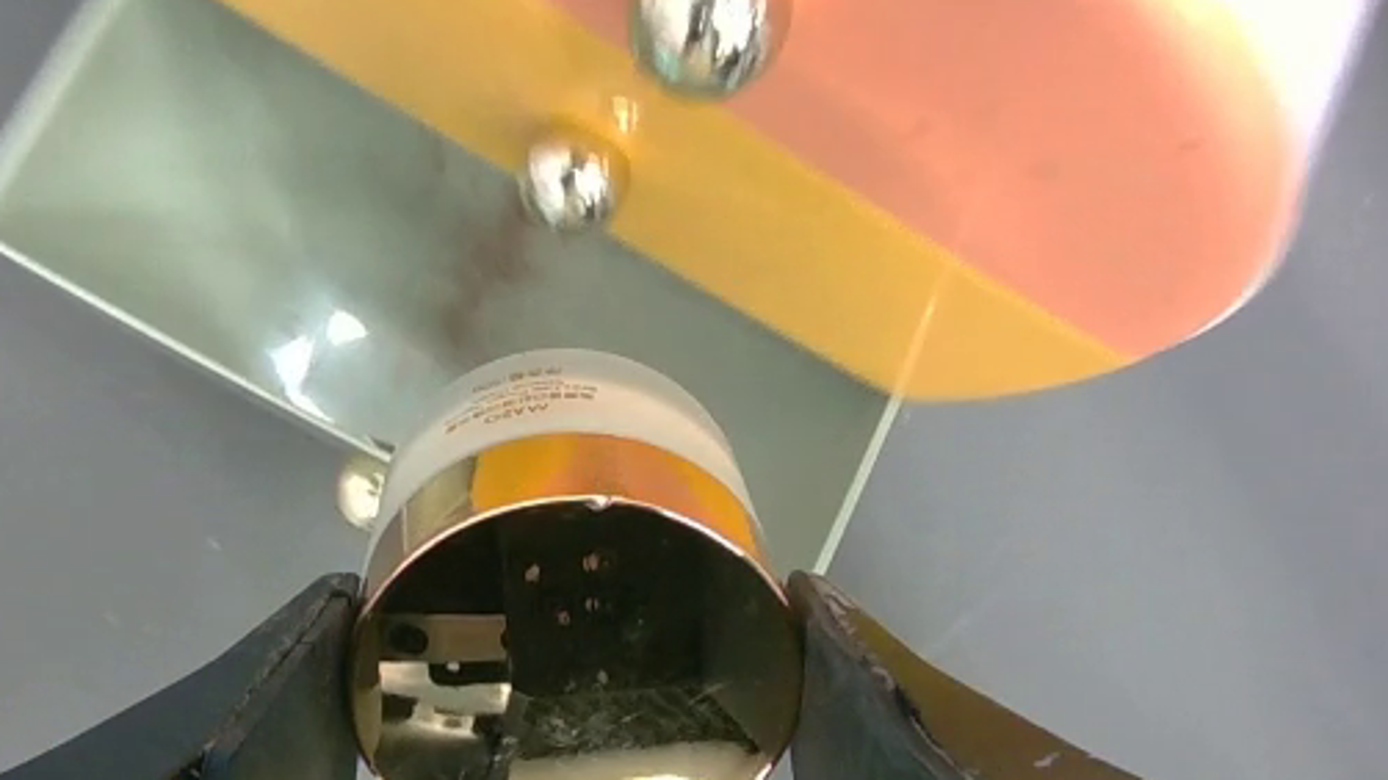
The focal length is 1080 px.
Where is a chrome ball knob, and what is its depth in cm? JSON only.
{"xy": [711, 4], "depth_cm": 14.4}
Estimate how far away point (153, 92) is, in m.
0.33
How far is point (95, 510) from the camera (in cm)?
32.7
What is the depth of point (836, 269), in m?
0.22
